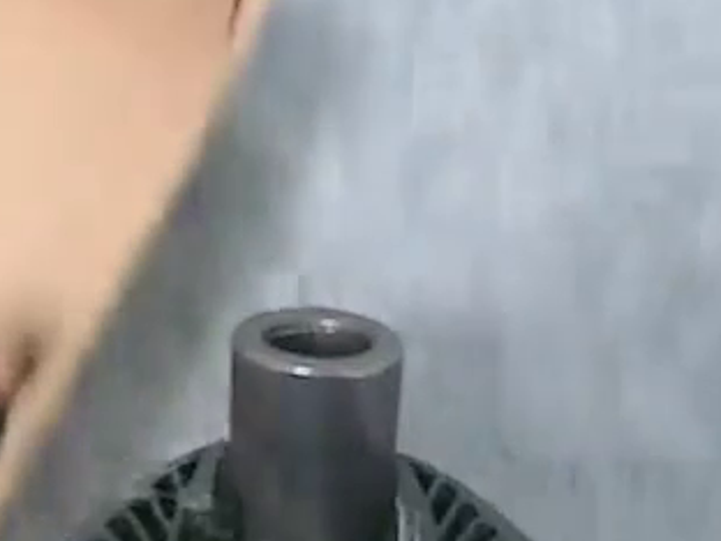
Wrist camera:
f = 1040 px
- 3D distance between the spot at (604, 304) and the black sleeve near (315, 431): 12.4 centimetres.
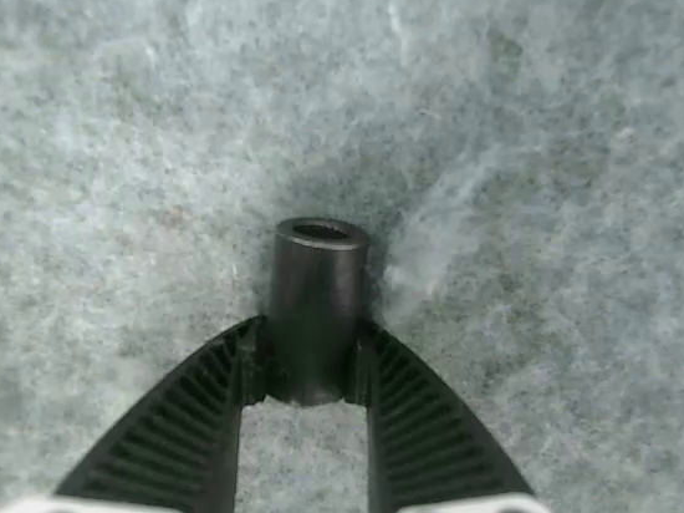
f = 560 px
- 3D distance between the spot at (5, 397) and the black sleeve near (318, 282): 8.0 centimetres.
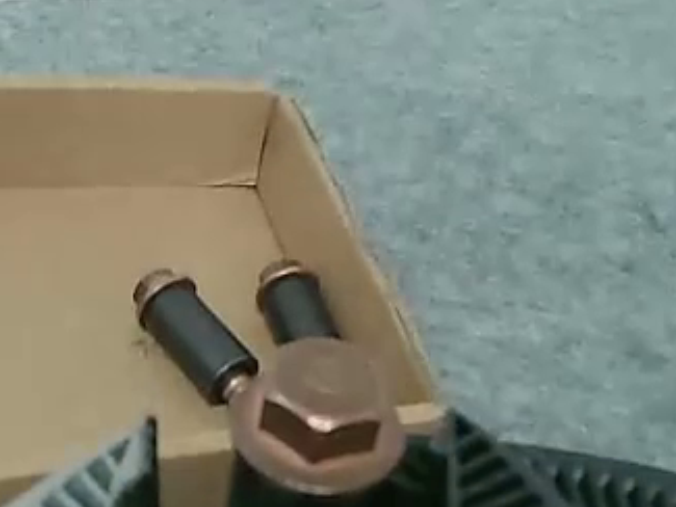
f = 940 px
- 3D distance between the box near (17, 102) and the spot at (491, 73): 24.8 centimetres.
